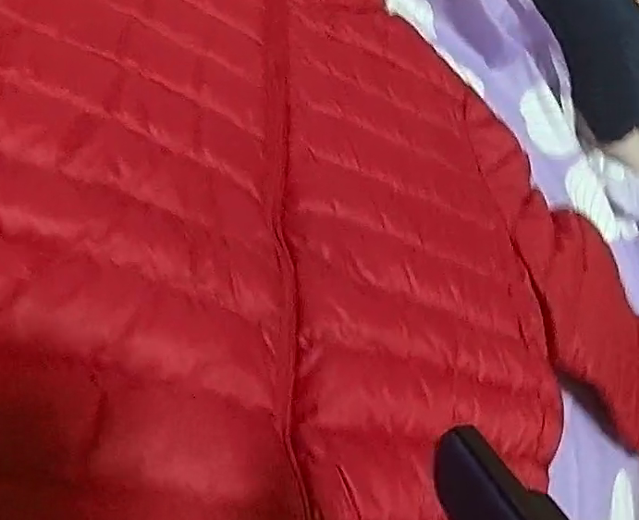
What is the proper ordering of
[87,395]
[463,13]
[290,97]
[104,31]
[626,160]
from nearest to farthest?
[87,395] → [104,31] → [290,97] → [463,13] → [626,160]

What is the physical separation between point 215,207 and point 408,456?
0.436 feet

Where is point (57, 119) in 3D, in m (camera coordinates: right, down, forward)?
(-0.099, -0.055, 0.199)

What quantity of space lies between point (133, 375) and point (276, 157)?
13.2cm

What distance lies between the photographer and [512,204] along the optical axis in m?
0.392

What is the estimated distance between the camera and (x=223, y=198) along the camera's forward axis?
234 millimetres

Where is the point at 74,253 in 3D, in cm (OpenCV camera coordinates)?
(-8.3, -0.2, 18.1)

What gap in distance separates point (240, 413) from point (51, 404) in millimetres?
66

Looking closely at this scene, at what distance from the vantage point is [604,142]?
0.623 meters

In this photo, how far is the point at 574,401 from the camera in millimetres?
379

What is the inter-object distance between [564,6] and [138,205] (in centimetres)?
57.1

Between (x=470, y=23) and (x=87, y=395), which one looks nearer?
(x=87, y=395)

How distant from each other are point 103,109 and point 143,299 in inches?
3.31

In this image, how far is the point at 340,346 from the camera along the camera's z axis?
235 millimetres

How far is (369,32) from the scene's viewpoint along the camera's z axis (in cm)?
38.1

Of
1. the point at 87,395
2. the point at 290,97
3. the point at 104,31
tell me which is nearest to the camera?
the point at 87,395

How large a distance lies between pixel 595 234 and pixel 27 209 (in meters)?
0.427

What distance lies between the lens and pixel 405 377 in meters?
0.249

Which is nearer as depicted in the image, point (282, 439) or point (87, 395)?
point (87, 395)

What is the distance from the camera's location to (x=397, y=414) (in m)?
0.238

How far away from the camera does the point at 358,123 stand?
32.1 centimetres

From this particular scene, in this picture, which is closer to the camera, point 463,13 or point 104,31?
point 104,31

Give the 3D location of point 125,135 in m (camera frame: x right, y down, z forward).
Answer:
(-0.077, -0.051, 0.216)
